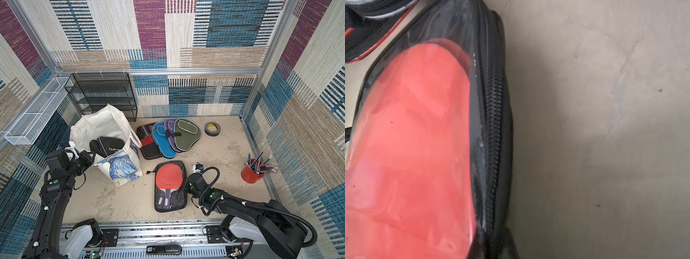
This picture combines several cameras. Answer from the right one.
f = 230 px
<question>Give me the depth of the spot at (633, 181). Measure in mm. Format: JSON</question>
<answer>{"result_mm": 111}</answer>
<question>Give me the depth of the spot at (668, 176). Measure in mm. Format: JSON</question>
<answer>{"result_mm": 105}</answer>
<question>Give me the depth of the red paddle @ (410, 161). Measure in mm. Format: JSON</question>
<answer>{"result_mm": 132}</answer>
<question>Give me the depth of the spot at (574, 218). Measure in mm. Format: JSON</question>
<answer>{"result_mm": 122}</answer>
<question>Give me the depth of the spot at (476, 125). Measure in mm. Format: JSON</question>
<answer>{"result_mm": 102}</answer>
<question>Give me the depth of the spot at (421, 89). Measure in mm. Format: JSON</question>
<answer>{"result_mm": 140}</answer>
